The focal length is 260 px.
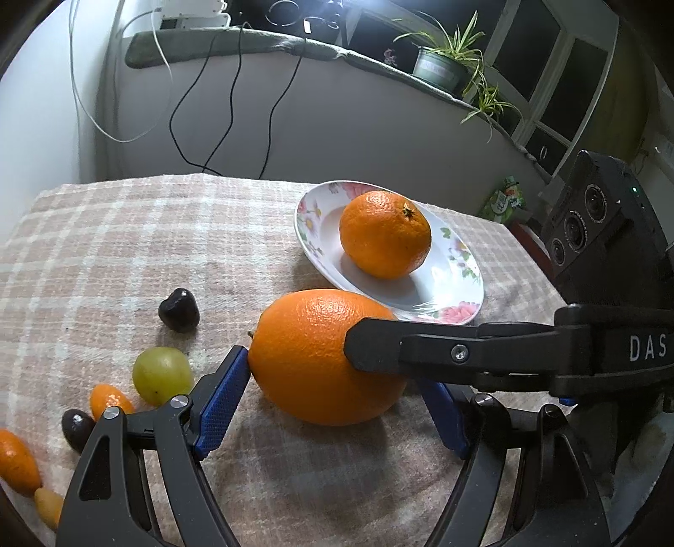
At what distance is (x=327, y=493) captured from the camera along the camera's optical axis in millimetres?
97

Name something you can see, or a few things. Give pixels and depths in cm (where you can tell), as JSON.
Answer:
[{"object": "green packet", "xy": [506, 202], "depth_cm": 76.0}, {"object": "kumquat", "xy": [110, 400]}, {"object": "checked cloth", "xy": [127, 236], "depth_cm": 16.2}]

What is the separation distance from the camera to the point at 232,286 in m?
0.168

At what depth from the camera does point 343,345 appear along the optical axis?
0.089 m

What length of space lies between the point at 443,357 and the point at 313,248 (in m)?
0.128

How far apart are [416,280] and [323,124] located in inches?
17.09

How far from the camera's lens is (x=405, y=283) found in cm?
21.9

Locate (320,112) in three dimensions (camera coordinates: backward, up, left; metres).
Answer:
(-0.462, 0.351, 0.025)

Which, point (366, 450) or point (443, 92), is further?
point (443, 92)

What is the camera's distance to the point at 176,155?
1.351 ft

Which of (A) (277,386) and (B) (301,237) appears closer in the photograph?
(A) (277,386)

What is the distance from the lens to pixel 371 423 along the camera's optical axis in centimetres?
13.2

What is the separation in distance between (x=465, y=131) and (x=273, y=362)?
775 millimetres

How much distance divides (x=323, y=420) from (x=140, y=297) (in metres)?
0.139

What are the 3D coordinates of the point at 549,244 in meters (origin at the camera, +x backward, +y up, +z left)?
(-0.126, 0.024, -0.144)

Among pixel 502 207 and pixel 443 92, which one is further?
pixel 502 207

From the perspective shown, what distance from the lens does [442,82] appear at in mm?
492

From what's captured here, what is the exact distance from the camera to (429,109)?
0.508 m
